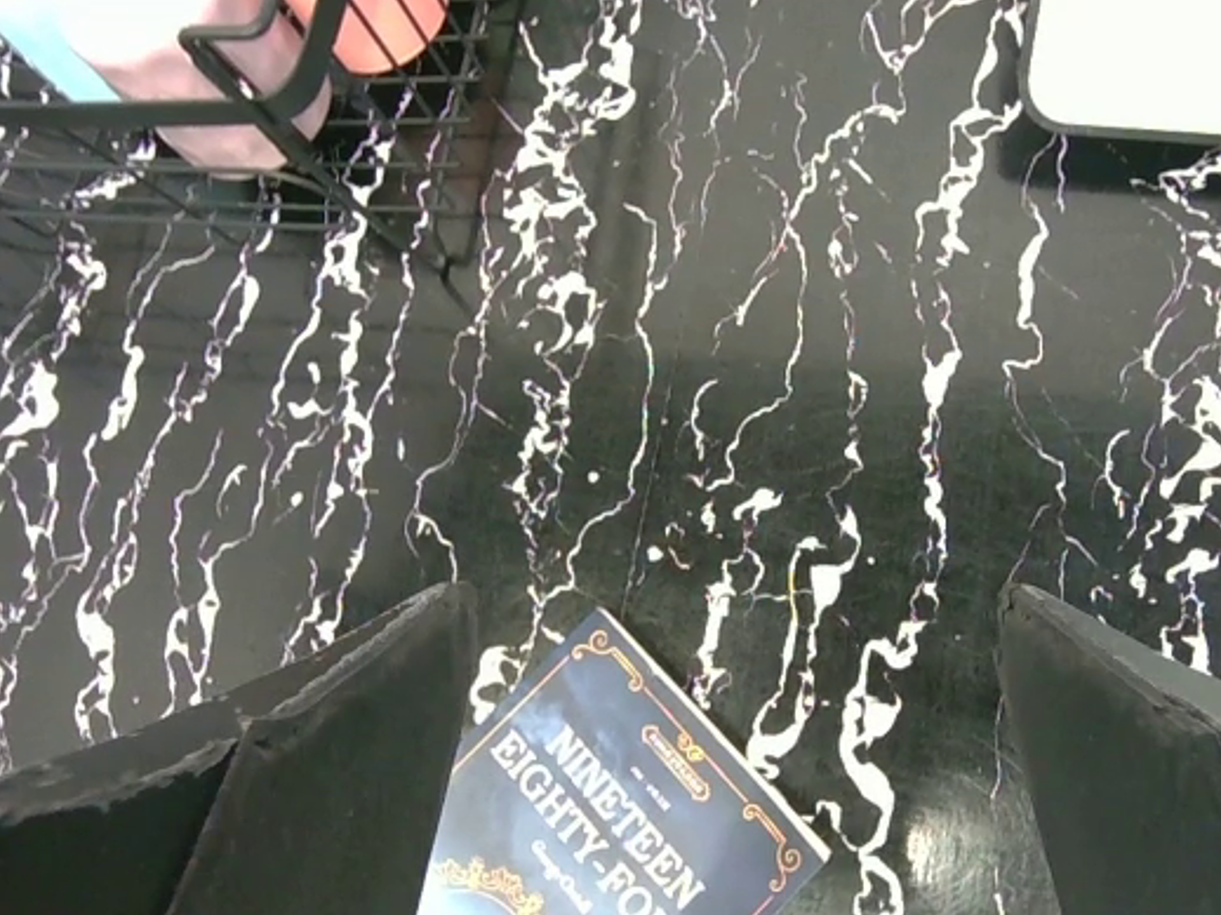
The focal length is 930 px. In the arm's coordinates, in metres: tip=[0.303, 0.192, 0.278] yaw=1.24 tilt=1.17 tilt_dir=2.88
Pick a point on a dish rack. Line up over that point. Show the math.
Dish rack: at (403, 158)
Going straight down, the gripper lands at: (839, 709)
Offset right in the image ~ -0.227 m
Offset up in the image ~ 0.298 m
Image right, in the arm's axes = (cos(yaw), sin(yaw)) = (cos(1.24), sin(1.24)) = (0.325, 0.946)
Image up, in the arm's axes = (-sin(yaw), cos(yaw)) = (-0.946, 0.325)
Move = offset right * image right + offset up * image up = -0.227 * (0.325, 0.946) + 0.298 * (-0.946, 0.325) = (-0.356, -0.118) m
Target = tip + move = (0.303, 0.192) + (-0.356, -0.118) = (-0.053, 0.074) m
Distance to move = sqrt((-0.356)**2 + (-0.118)**2) = 0.375 m
Lined up already (within 0.02 m)? 0.375 >= 0.02, so no
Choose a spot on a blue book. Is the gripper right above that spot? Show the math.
Blue book: at (612, 855)
Going straight down, the gripper lands at: (839, 709)
Offset right in the image ~ -0.094 m
Offset up in the image ~ -0.058 m
Image right, in the arm's axes = (cos(yaw), sin(yaw)) = (cos(1.24), sin(1.24)) = (0.325, 0.946)
Image up, in the arm's axes = (-sin(yaw), cos(yaw)) = (-0.946, 0.325)
Move = offset right * image right + offset up * image up = -0.094 * (0.325, 0.946) + (-0.058) * (-0.946, 0.325) = (0.024, -0.108) m
Target = tip + move = (0.303, 0.192) + (0.024, -0.108) = (0.327, 0.084) m
Distance to move = sqrt(0.024**2 + (-0.108)**2) = 0.111 m
Lined up (within 0.02 m)? 0.111 >= 0.02, so no
